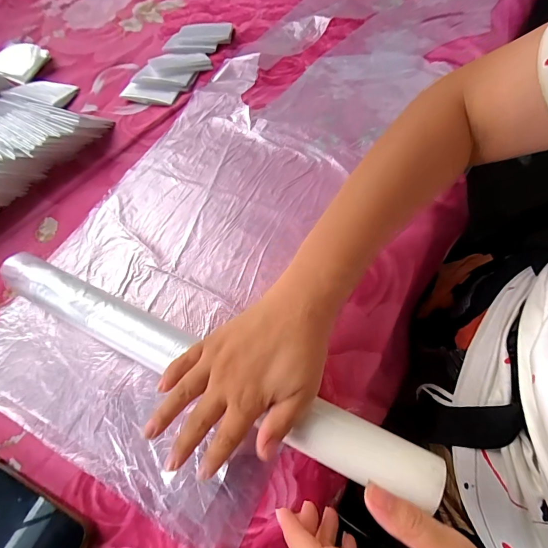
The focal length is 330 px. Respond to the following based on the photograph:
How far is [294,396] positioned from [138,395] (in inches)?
5.67

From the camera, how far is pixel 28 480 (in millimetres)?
259

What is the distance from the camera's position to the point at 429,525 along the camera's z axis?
173 millimetres

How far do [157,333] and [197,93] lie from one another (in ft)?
1.135

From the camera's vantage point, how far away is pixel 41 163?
40.7 cm

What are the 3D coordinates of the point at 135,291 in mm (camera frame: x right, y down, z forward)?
(-140, 18, 336)

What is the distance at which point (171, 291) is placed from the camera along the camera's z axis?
332 millimetres

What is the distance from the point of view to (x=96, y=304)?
29.0cm

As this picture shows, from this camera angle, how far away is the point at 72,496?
0.253m

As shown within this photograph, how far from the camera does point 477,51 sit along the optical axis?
0.479m

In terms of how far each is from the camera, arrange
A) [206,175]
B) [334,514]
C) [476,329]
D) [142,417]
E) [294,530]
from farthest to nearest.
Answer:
[206,175]
[476,329]
[142,417]
[334,514]
[294,530]

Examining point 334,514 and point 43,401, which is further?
point 43,401

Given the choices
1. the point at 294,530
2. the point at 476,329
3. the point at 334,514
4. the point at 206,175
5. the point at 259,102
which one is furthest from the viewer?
the point at 259,102

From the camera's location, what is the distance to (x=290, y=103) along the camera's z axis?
448mm

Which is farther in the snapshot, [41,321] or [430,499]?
[41,321]

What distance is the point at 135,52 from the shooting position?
0.538 metres

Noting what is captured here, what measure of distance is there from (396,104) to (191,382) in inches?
16.30

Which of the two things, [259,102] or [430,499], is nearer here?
[430,499]

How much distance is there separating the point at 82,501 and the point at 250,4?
716 millimetres

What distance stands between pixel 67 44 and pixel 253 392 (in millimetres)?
657

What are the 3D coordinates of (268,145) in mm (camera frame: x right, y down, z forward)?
(-7, -158, 413)

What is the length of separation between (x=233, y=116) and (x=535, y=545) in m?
0.511

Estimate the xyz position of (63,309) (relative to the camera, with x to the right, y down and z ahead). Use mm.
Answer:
(-186, 31, 295)
